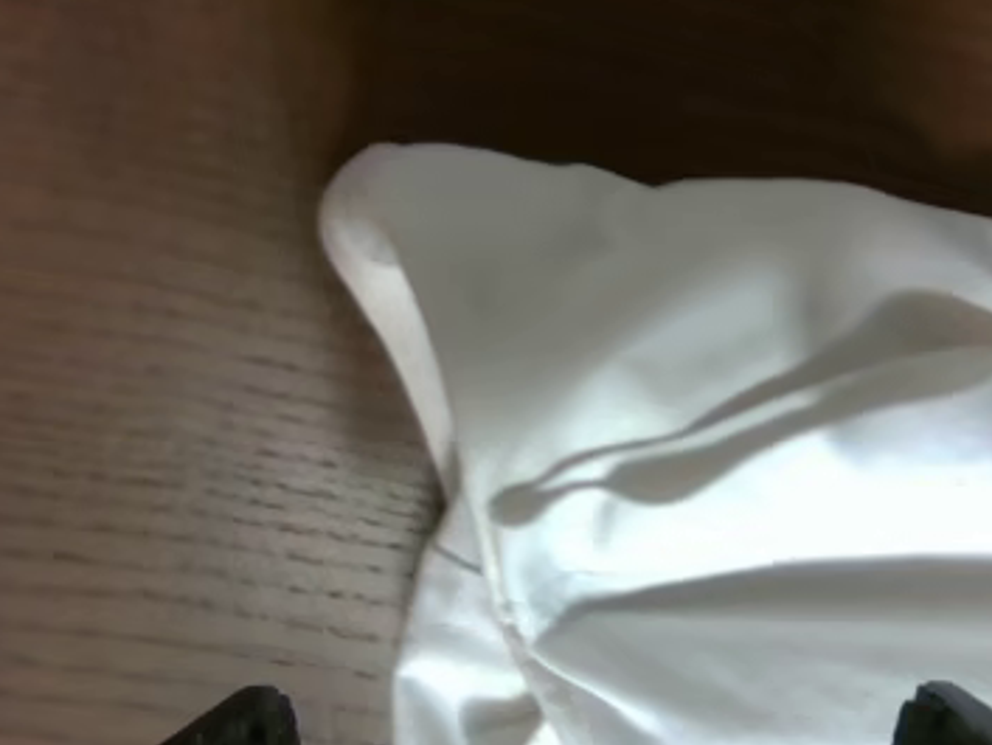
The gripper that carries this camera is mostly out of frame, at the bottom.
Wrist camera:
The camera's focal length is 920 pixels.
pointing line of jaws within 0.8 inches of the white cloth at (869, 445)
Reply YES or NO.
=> NO.
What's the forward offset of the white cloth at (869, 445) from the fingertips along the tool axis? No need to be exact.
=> About 5 centimeters along the axis.
